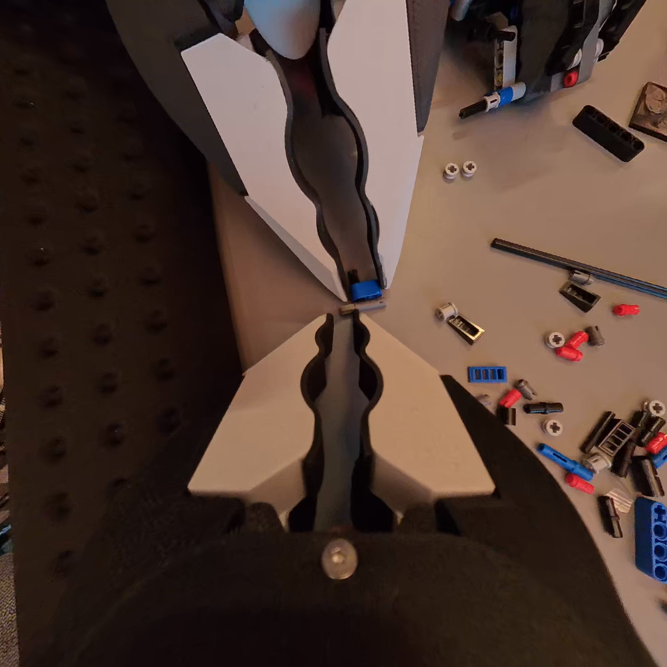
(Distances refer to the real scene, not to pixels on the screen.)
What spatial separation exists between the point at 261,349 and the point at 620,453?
176 mm

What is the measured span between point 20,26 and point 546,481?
30.8cm

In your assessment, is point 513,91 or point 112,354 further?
point 513,91

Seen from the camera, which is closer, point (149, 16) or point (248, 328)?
point (149, 16)

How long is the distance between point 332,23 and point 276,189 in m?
0.057

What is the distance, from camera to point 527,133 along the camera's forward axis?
0.588 feet

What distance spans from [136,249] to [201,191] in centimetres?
4.7

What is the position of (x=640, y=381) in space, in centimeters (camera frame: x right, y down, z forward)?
(15.1, 2.4, 14.6)

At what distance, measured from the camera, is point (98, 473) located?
124 millimetres

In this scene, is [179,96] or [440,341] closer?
[179,96]

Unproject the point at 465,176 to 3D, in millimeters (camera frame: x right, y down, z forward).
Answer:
(74, -88, 174)

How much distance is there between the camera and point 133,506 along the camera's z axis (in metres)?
0.060

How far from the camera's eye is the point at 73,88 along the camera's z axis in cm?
16.6

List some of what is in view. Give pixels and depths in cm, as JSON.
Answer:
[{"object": "black beam", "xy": [609, 138], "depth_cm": 17.0}, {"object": "part-built black model", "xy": [552, 30], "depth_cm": 14.8}, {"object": "blue connector", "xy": [364, 290], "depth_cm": 15.3}, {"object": "black tile", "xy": [665, 113], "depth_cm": 17.6}, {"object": "blue L-beam", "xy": [657, 542], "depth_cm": 12.4}]

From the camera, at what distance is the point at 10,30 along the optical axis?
6.88 inches

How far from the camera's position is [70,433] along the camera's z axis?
5.05 inches

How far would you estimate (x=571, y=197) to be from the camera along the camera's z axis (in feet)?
0.556

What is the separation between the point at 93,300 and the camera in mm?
141
